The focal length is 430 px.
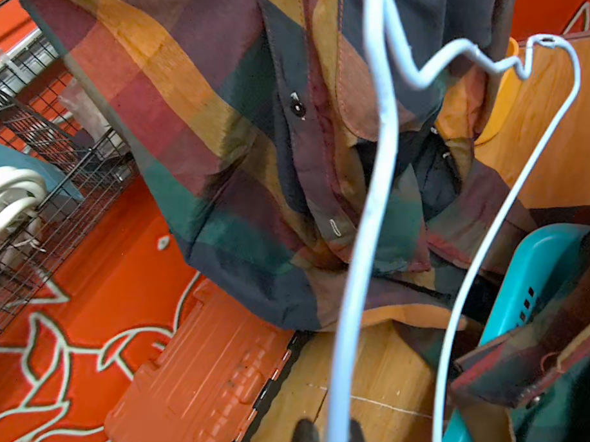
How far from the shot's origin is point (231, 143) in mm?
339

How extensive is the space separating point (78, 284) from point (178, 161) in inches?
11.84

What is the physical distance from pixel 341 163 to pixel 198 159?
113mm

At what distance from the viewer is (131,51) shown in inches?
12.93

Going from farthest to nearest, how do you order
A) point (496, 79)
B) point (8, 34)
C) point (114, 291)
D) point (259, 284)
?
1. point (114, 291)
2. point (8, 34)
3. point (259, 284)
4. point (496, 79)

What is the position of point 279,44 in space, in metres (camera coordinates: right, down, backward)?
(-0.009, -0.112, -0.288)

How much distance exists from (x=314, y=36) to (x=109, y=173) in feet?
0.87

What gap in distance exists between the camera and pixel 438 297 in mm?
429

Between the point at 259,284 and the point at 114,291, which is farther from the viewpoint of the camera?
the point at 114,291

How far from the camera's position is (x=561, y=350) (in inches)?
10.20

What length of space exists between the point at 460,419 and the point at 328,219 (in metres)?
0.17

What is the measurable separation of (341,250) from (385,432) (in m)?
0.18

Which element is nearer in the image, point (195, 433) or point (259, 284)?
point (259, 284)

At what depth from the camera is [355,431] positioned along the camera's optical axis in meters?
0.09

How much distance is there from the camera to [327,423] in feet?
0.24

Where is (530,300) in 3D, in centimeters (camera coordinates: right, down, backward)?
(18.8, 5.8, -33.1)

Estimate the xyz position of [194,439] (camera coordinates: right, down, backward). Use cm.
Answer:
(-10.2, 21.4, -48.1)

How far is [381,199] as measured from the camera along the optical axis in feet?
0.25

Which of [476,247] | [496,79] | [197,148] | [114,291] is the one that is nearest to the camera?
[496,79]

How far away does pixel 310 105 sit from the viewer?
0.30 metres

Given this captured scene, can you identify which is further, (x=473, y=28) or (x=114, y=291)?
(x=114, y=291)

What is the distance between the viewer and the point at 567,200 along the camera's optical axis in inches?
17.91

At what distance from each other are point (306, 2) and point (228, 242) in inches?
8.09
